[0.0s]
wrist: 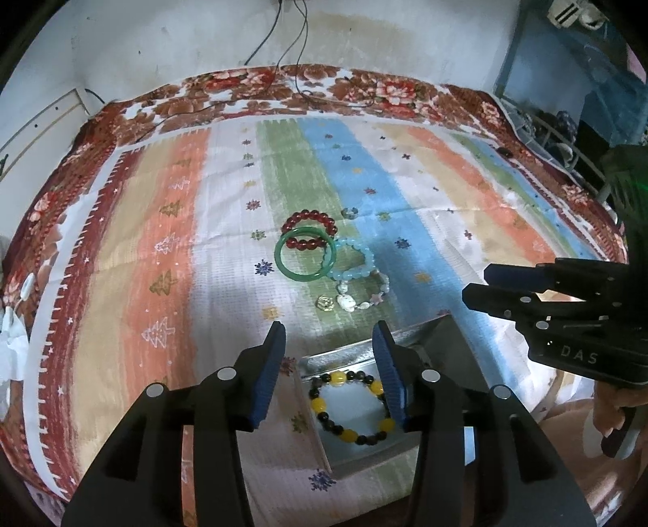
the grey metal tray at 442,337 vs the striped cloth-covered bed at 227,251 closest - The grey metal tray
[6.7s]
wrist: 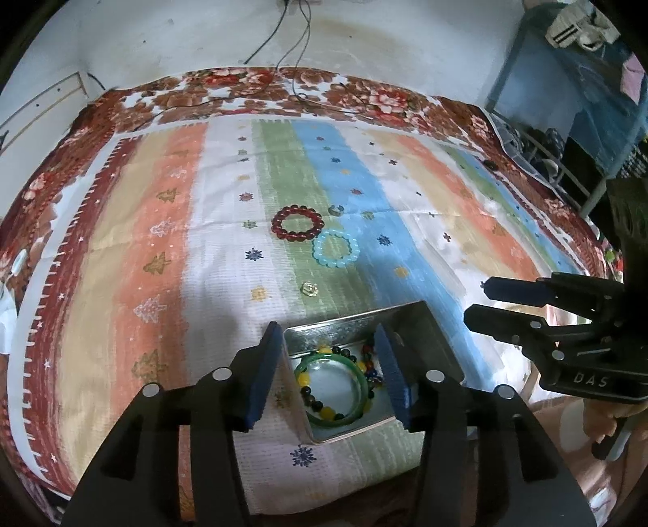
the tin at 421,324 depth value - 23.2 cm
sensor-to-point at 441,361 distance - 20.6 cm
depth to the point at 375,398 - 22.5 cm
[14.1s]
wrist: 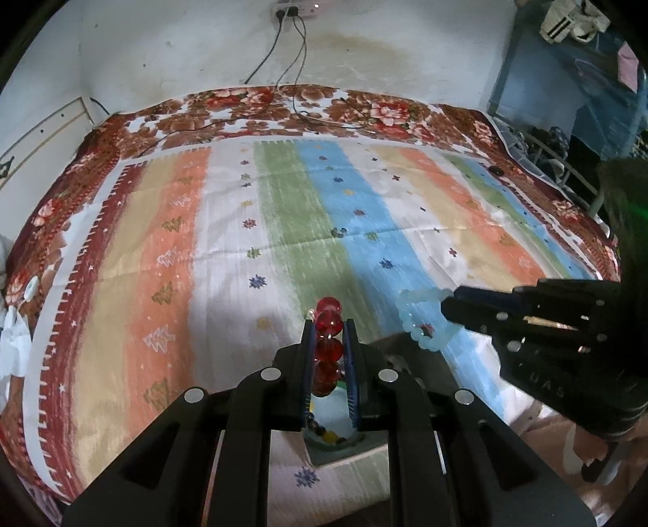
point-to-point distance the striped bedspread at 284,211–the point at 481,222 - 44.3 cm
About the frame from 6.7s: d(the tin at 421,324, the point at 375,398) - 8.8 cm
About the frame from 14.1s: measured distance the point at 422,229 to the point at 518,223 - 36.2 cm
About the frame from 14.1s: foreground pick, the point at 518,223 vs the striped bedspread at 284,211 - The striped bedspread at 284,211
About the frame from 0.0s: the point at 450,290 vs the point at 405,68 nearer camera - The point at 450,290
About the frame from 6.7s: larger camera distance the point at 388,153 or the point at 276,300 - The point at 388,153
